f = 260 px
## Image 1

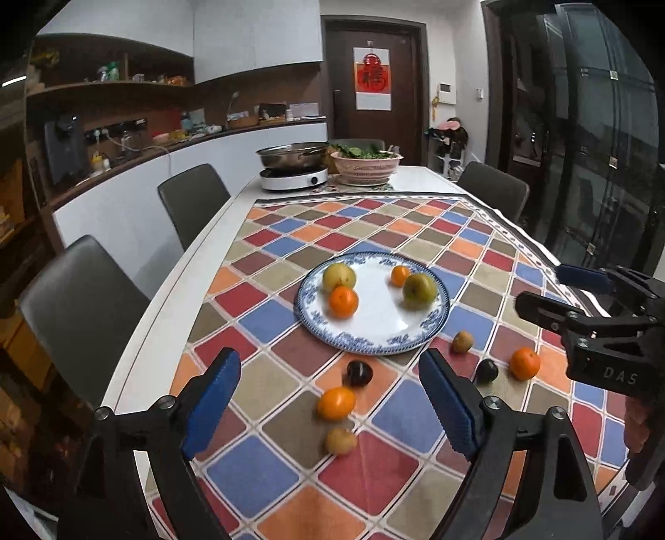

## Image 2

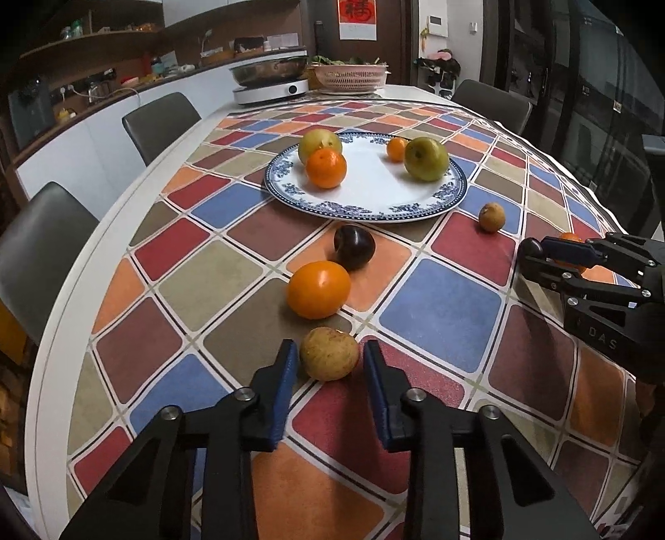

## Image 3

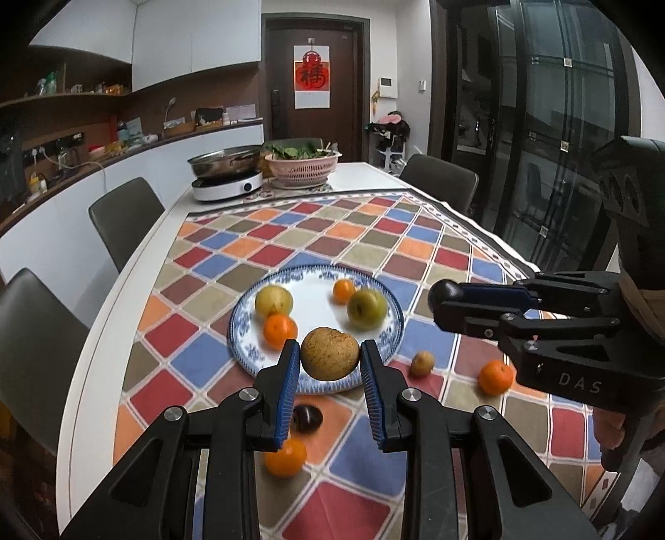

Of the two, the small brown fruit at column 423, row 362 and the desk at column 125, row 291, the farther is the desk.
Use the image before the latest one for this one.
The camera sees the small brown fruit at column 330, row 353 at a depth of 4.4 inches.
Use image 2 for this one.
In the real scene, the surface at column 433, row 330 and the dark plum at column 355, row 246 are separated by 2.8 inches, point to point.
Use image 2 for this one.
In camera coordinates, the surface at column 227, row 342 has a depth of 5.6 inches.
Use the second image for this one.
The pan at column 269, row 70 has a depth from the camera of 21.1 inches.
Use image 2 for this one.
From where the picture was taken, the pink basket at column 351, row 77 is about 22.2 inches away.
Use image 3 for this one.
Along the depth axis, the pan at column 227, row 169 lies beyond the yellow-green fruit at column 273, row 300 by 15.0 inches.
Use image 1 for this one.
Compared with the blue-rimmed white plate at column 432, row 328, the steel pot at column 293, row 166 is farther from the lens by 18.9 inches.
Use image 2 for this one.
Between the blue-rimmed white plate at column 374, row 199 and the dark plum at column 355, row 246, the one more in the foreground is the dark plum.
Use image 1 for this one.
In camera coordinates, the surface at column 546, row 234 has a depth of 46.9 inches.
